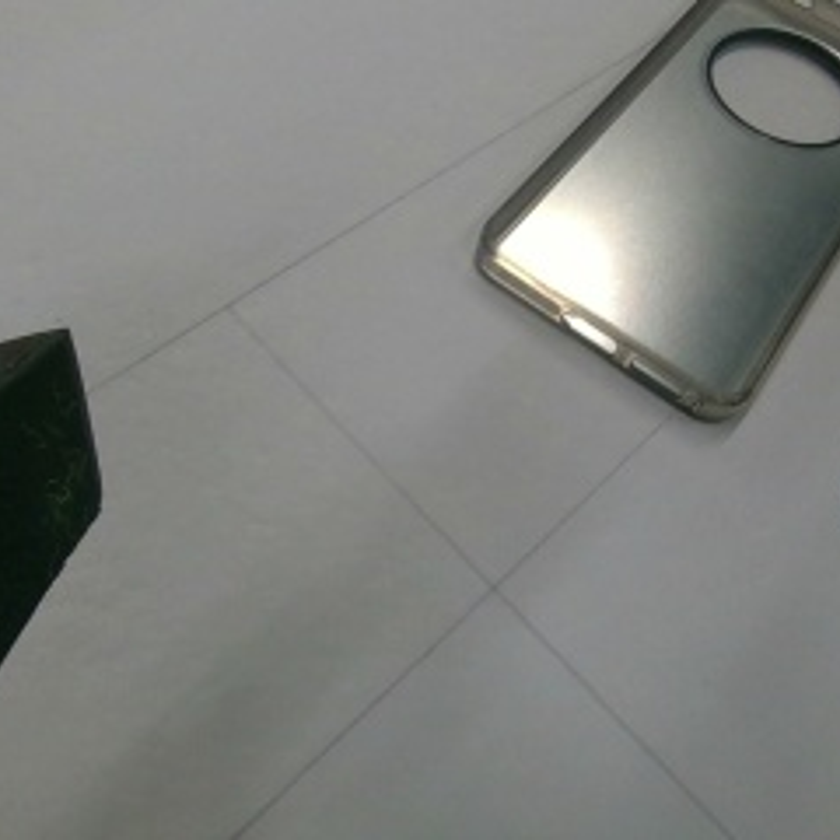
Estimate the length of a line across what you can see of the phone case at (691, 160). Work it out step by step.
True size ≈ 8.3 cm
Opposite edges: (600, 105), (839, 251)
Size in the image = sqrt((839 - 600)^2 + (251 - 105)^2) = 280 px
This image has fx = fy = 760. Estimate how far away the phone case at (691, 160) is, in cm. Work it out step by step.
Depth = focal length * true size / size in the image = 760 * 8.3 / 280 = 22.5 cm
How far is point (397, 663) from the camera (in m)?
0.15
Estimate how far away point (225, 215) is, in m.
0.20
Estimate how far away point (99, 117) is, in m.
0.21
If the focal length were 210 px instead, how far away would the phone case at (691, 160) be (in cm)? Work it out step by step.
Depth = focal length * true size / size in the image = 210 * 8.3 / 280 = 6.2 cm
